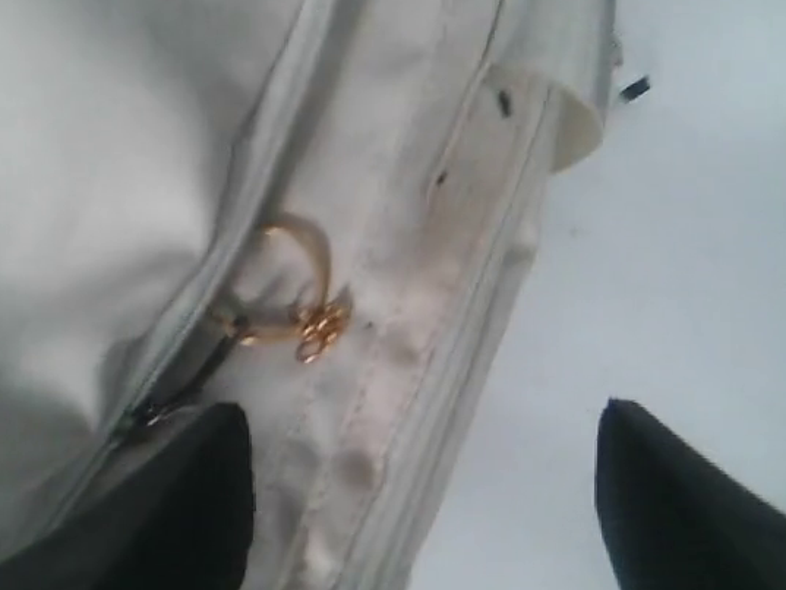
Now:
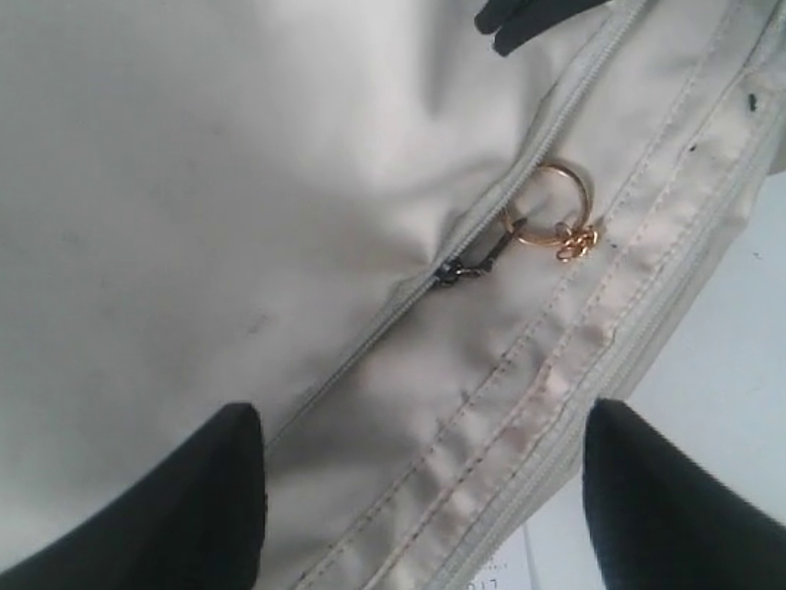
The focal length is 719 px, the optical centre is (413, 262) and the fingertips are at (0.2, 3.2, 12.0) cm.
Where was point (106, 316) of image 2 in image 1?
out of view
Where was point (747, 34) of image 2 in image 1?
[480, 10]
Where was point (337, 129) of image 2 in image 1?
out of view
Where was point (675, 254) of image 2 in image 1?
[445, 332]
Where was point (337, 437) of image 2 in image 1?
out of view
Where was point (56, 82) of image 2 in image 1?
out of view
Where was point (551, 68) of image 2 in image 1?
[241, 89]
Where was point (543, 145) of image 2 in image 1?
[250, 214]
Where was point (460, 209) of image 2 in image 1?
[133, 336]
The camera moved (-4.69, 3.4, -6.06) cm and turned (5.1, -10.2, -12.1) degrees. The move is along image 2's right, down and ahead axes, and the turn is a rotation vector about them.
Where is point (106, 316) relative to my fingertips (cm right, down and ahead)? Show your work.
Same point in image 1: out of view, so can't triangulate
Depth ≈ 18.6 cm
Right of the camera = (x − centre x) × depth ÷ focal length = (106 − 413) × 18.6 ÷ 719 = -7.9 cm
Down from the camera = (y − centre y) × depth ÷ focal length = (316 − 262) × 18.6 ÷ 719 = 1.4 cm
From the fingertips = (right, down, depth) − fingertips = (-7.9, 1.4, 18.6) − (0.2, 3.2, 12.0) = (-8.1, -1.8, 6.6) cm
Between the fingers? no
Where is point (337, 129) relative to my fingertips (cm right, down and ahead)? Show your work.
Same point in image 1: out of view, so can't triangulate
Depth ≈ 20.6 cm
Right of the camera = (x − centre x) × depth ÷ focal length = (337 − 413) × 20.6 ÷ 719 = -2.2 cm
Down from the camera = (y − centre y) × depth ÷ focal length = (129 − 262) × 20.6 ÷ 719 = -3.8 cm
From the fingertips = (right, down, depth) − fingertips = (-2.2, -3.8, 20.6) − (0.2, 3.2, 12.0) = (-2.4, -7.0, 8.6) cm
Between the fingers? no
